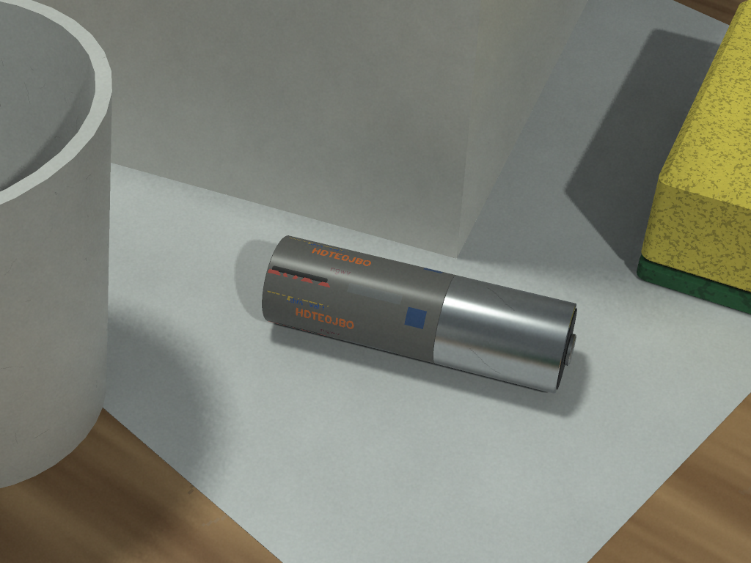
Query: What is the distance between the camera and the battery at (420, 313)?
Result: ~27.4 cm.
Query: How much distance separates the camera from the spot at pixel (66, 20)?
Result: ~24.0 cm.
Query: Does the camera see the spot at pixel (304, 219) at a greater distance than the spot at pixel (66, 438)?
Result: Yep.
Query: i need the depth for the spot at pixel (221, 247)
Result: ~31.4 cm.
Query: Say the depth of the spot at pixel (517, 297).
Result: ~27.4 cm.
